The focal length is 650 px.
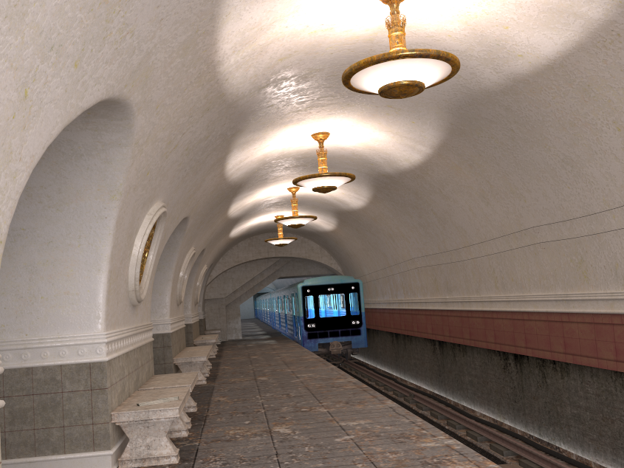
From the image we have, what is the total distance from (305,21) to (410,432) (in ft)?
13.3

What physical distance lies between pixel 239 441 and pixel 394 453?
1.73m

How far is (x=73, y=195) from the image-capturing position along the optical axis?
5.54 metres

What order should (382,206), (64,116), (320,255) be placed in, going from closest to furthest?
(64,116) < (382,206) < (320,255)

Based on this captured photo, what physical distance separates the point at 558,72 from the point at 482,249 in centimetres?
511

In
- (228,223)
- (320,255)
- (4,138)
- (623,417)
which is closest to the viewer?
(4,138)

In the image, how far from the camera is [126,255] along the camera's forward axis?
6634 millimetres

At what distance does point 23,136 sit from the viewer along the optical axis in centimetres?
314

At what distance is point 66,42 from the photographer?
3.19m

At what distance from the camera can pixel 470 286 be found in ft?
40.3

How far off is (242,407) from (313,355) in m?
7.52

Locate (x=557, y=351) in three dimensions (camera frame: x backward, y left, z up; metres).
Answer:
(-9.17, -3.41, -1.63)

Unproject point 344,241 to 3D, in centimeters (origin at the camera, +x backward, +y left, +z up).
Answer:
(-2088, -103, -23)

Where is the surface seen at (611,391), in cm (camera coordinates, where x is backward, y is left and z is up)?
(-807, -366, -193)

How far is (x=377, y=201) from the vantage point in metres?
14.6

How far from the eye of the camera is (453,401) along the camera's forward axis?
13.8m

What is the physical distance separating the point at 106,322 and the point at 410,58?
3501 mm

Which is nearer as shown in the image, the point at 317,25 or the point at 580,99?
the point at 317,25

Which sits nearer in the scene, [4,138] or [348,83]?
[4,138]

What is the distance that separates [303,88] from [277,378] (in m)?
5.89

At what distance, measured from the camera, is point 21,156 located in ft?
10.5

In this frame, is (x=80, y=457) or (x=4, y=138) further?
(x=80, y=457)

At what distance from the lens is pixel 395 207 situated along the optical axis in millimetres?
14071
